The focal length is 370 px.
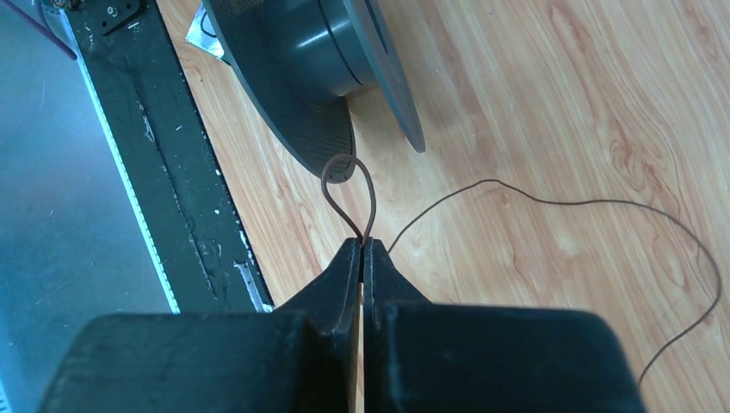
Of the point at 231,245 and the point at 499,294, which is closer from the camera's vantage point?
the point at 499,294

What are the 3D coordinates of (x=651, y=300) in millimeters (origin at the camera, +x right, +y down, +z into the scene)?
(242, 80, 305)

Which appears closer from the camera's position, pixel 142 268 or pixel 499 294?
pixel 499 294

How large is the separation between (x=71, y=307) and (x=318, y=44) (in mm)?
497

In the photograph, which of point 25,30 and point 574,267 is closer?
point 574,267

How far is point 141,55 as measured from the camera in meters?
0.423

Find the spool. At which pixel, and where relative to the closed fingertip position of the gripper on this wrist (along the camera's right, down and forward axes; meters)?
(318, 52), offset (-0.020, -0.113, 0.079)

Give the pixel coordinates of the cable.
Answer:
(362, 243)

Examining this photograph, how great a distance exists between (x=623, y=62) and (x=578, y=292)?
0.195 meters

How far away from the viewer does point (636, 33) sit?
294 millimetres

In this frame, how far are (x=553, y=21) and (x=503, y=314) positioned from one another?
35.5 centimetres

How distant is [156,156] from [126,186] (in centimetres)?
5.8

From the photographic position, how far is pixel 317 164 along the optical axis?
0.752ft

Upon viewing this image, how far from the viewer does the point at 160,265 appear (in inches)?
17.17

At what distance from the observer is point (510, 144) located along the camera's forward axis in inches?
12.86

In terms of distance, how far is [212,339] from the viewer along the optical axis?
3.3 centimetres

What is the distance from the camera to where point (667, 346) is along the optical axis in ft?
0.997

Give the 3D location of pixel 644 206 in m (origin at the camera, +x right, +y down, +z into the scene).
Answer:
(0.233, 0.002, 0.301)

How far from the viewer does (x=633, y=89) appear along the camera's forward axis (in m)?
0.298
